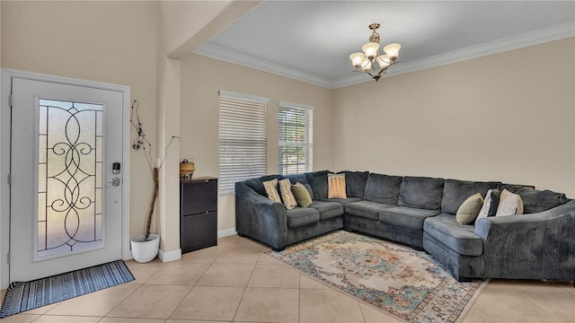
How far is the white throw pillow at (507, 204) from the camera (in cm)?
299.0
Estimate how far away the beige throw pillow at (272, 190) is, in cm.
416.0
